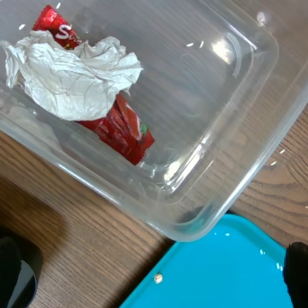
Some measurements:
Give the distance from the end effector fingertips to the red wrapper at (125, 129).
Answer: Around 5.7 in to the red wrapper at (125, 129).
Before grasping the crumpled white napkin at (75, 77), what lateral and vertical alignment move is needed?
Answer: 2.2 in left and 1.4 in up in the end effector's frame.
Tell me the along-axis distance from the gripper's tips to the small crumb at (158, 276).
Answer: Close to 4.7 in.
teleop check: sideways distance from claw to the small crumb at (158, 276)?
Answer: Maybe 0.2 in right.
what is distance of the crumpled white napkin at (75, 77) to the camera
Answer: The crumpled white napkin at (75, 77) sits about 7.8 in away.
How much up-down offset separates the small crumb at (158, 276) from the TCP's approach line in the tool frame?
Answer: Shift 6.0 in down to line up.
